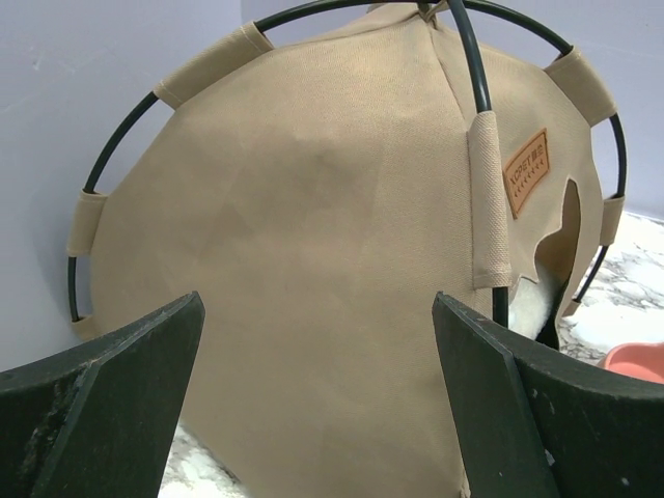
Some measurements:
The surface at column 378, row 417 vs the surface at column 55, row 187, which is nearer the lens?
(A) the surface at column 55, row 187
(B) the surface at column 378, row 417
B
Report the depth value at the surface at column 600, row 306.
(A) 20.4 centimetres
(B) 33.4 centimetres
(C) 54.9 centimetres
C
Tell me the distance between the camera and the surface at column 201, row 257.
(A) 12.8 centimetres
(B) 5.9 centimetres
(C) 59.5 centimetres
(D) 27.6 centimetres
D
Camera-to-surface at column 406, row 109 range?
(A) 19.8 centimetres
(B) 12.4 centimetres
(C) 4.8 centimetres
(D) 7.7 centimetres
A
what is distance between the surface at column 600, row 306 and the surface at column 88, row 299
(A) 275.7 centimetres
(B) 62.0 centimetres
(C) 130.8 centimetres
B
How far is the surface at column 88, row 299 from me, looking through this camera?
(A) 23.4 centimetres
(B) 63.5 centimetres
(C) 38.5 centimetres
C
